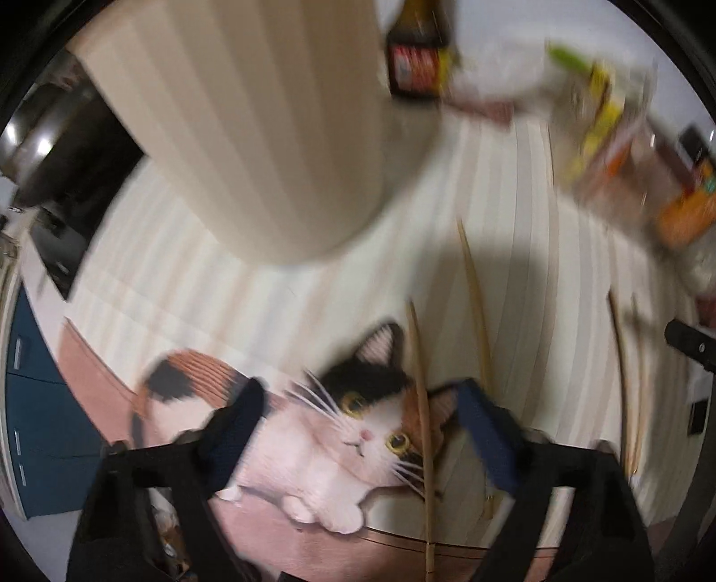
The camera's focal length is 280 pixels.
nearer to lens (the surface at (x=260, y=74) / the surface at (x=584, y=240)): the surface at (x=260, y=74)
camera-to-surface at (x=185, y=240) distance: 22.9 cm
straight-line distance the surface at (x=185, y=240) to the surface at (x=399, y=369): 23.1 cm
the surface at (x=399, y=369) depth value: 19.0 cm
